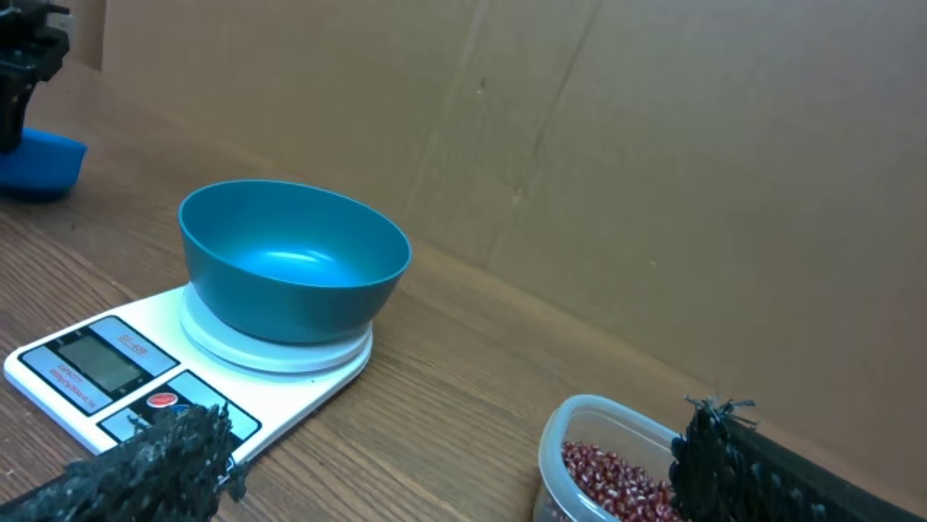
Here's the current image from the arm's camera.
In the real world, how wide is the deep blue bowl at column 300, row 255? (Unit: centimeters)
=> Approx. 13.4 cm
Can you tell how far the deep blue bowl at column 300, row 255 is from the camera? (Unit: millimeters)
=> Approx. 421 mm
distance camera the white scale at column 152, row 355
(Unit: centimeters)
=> Approx. 30.1 cm
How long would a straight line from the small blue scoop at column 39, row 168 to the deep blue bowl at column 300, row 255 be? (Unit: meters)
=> Approx. 0.243 m
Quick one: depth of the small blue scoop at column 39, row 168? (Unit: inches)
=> Approx. 16.3 in
